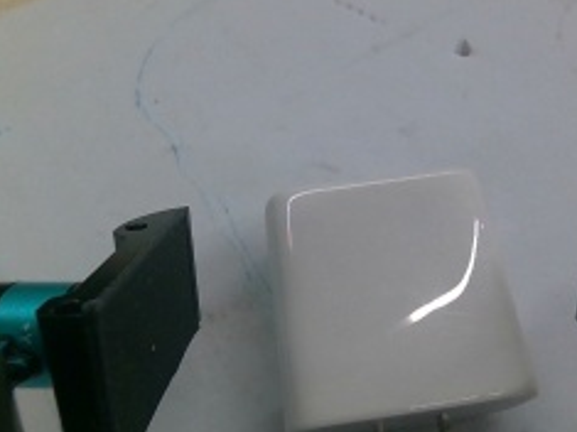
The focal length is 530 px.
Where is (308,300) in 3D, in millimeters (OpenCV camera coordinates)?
(4, 16, 99)

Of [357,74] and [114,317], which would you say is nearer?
[114,317]

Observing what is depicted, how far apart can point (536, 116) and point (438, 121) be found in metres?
0.03

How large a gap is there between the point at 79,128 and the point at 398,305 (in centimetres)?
10.8

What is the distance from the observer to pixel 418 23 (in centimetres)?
16.7

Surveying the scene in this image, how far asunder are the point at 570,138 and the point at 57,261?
14.0 cm

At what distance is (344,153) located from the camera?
0.15 meters

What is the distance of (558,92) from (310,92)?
0.238 feet

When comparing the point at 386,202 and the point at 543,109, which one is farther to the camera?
the point at 543,109

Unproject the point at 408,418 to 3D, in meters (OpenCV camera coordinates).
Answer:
(0.021, 0.035, 0.090)

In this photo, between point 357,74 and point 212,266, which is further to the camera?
point 357,74

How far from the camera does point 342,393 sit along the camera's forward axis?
9.0 cm

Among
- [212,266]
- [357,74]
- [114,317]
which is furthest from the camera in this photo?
[357,74]

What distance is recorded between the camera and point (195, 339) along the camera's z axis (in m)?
0.13

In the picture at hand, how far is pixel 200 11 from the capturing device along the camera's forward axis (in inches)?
6.91

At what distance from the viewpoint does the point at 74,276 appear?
13.7 cm

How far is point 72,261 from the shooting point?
13.8cm

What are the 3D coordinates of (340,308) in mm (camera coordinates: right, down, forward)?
(10, 17, 98)

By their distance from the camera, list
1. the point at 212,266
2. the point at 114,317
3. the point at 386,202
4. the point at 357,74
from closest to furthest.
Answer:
the point at 114,317 < the point at 386,202 < the point at 212,266 < the point at 357,74

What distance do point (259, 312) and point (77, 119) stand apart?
80mm

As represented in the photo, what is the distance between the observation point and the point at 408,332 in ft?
0.31

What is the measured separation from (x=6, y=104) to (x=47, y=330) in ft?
0.38

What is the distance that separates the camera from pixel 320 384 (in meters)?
0.09
